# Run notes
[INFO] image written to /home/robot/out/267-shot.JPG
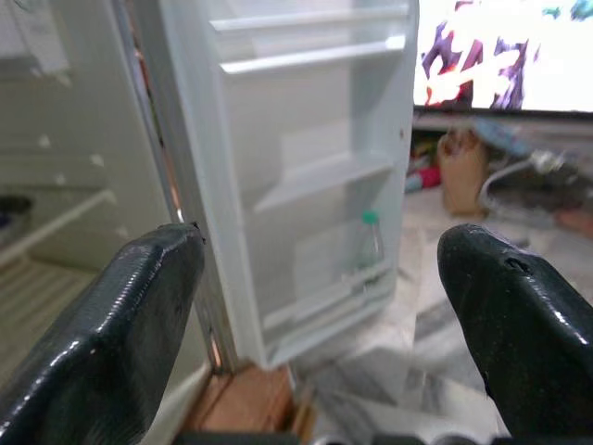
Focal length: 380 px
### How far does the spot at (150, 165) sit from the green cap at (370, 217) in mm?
The segment joining the green cap at (370, 217) and the spot at (150, 165) has a length of 443 millimeters.

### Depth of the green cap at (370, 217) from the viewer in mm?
The green cap at (370, 217) is at a depth of 786 millimeters.

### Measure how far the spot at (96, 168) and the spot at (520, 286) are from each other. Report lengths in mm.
A straight line from the spot at (96, 168) to the spot at (520, 286) would be 629 millimeters long.

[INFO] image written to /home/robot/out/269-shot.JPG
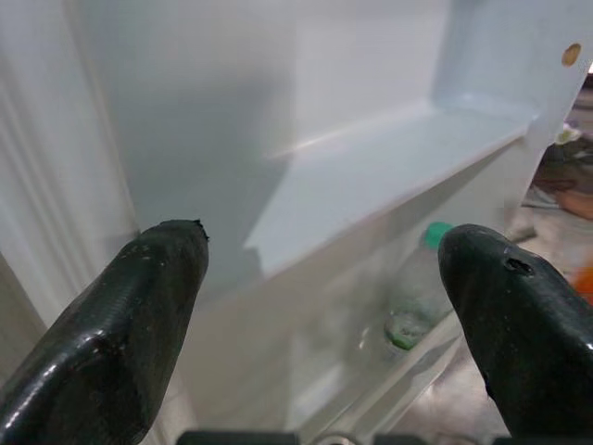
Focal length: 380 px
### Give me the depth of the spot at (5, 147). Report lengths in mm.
By my estimate, the spot at (5, 147) is 73 millimeters from the camera.

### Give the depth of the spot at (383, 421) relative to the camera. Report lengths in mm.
The camera is separated from the spot at (383, 421) by 401 millimeters.

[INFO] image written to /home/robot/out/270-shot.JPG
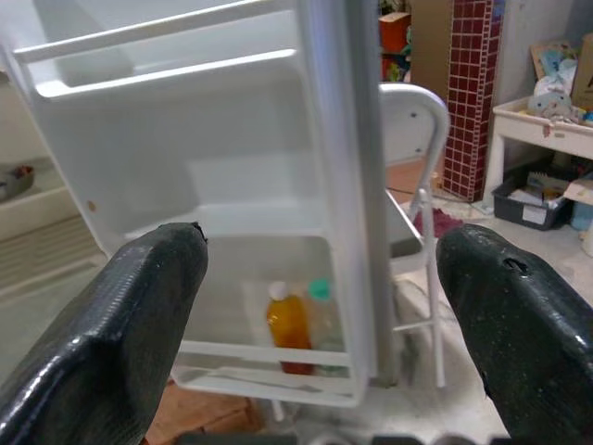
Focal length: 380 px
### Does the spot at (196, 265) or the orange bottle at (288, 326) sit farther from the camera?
Ranking the spot at (196, 265) and the orange bottle at (288, 326) by depth, the farther comes out as the orange bottle at (288, 326).

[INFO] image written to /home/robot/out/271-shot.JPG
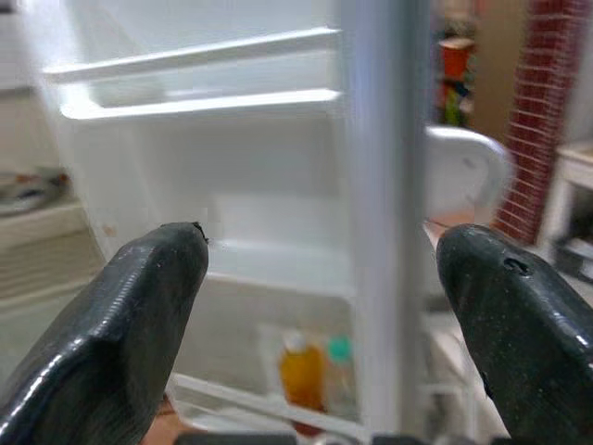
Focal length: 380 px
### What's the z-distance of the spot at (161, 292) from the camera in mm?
From where the picture was taken, the spot at (161, 292) is about 72 millimeters away.

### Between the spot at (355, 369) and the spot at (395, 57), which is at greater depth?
Of the spot at (355, 369) and the spot at (395, 57), the more remote from the camera is the spot at (355, 369).

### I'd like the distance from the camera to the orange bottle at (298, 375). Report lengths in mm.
The orange bottle at (298, 375) sits 580 millimeters from the camera.

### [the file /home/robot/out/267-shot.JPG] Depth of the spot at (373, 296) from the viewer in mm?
The distance from the camera to the spot at (373, 296) is 847 millimeters.

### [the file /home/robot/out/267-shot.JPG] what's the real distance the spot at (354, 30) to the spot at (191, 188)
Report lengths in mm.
The straight-line distance between the spot at (354, 30) and the spot at (191, 188) is 341 millimeters.

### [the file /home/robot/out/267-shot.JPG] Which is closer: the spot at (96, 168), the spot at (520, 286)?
Weighing the spot at (96, 168) against the spot at (520, 286) for camera distance, the nearer is the spot at (520, 286).

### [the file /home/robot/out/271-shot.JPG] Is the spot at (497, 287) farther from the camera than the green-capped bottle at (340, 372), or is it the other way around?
Looking at the spot at (497, 287) and the green-capped bottle at (340, 372), the one further back is the green-capped bottle at (340, 372).

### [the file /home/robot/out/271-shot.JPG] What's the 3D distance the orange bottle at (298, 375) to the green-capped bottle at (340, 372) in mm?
distance from the orange bottle at (298, 375) to the green-capped bottle at (340, 372) is roughly 75 millimeters

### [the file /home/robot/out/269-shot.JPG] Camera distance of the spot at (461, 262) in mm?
Measured from the camera, the spot at (461, 262) is 90 millimeters away.

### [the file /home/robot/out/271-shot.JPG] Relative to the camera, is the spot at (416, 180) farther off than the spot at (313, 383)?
no

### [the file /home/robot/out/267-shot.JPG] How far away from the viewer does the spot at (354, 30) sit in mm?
The spot at (354, 30) lies at roughly 550 millimeters from the camera.

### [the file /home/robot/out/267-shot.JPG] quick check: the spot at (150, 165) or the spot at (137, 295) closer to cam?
Of the spot at (150, 165) and the spot at (137, 295), the one in front from the camera's view is the spot at (137, 295).

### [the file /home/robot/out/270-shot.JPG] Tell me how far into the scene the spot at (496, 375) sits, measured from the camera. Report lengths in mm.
The spot at (496, 375) lies at roughly 76 millimeters from the camera.

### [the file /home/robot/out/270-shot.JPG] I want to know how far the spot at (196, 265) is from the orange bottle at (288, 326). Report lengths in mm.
A string stretched from the spot at (196, 265) to the orange bottle at (288, 326) would measure 567 millimeters.

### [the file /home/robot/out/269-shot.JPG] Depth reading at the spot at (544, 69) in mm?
The depth at the spot at (544, 69) is 295 millimeters.

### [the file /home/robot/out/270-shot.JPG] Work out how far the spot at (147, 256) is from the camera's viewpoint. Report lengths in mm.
The distance between the lens and the spot at (147, 256) is 73 millimeters.

